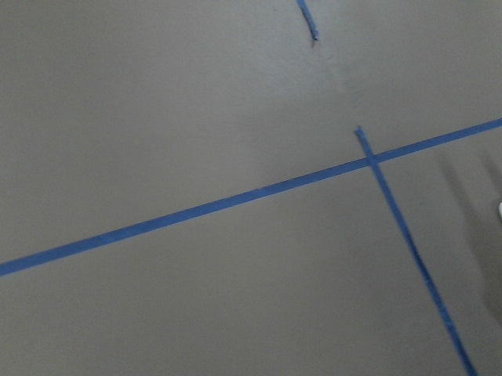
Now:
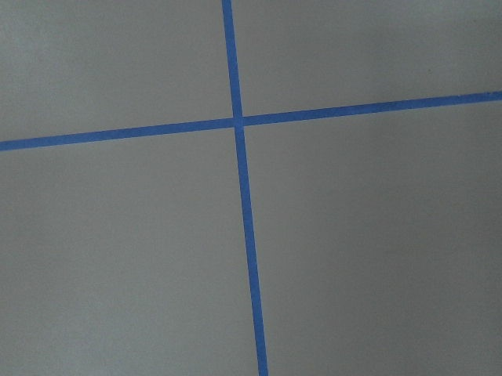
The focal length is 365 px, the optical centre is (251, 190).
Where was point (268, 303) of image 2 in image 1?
out of view
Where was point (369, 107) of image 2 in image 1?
[129, 230]
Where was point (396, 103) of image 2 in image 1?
[161, 219]
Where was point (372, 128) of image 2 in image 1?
[138, 253]
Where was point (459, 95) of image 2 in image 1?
[229, 197]
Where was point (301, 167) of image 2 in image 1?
[52, 322]
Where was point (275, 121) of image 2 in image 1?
[9, 270]
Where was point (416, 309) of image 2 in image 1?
out of view
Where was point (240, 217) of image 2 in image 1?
out of view
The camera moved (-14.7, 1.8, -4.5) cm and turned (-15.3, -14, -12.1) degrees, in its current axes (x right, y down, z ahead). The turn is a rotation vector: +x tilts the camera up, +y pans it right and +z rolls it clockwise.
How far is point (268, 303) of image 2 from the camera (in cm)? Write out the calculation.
In image 1: out of view, so can't triangulate
Depth ≈ 38.8 cm
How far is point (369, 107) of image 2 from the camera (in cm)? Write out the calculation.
In image 1: (129, 230)
Lens distortion: small
With the camera's turn undone = (129, 230) rotated by (15.3, 14, 12.1) degrees = (226, 116)
Parallax in x = 226 - 369 = -143 px
Pixels from centre = 226 - 251 = -25 px
Depth = (focal length × move right - pixels from centre × move ahead) / parallax = (365 × (-14.7) - (-25) × (-4.5)) / (-143) = (-5365.5 - 112.5) / (-143) = -5478 / (-143) = 38.3 cm
